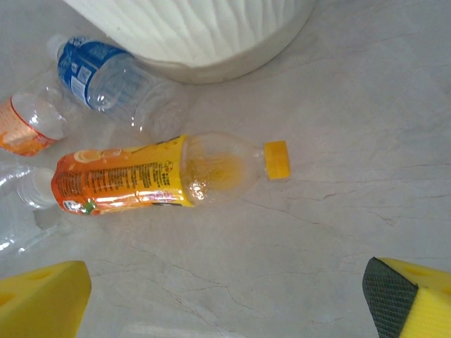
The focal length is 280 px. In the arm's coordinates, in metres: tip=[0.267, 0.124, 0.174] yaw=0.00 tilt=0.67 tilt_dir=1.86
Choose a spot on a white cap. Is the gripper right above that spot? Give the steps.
White cap: at (58, 40)
Where the gripper would land: (266, 239)
Gap right in the picture ≈ -0.200 m
Gap up in the picture ≈ 0.200 m
Picture right, in the arm's axes = (cos(yaw), sin(yaw)) = (cos(0.00), sin(0.00)) = (1.000, 0.000)
Picture up, in the arm's axes = (-sin(yaw), cos(yaw)) = (0.000, 1.000)
Move = gap right × picture right + gap up × picture up = -0.200 × (1.000, 0.000) + 0.200 × (0.000, 1.000) = (-0.200, 0.200) m
Goal = tip + move = (0.267, 0.124) + (-0.200, 0.200) = (0.067, 0.324) m
Length of the move = √((-0.200)² + 0.200²) = 0.283 m
Lined up (within 0.02 m)? 0.283 ≥ 0.02, so no
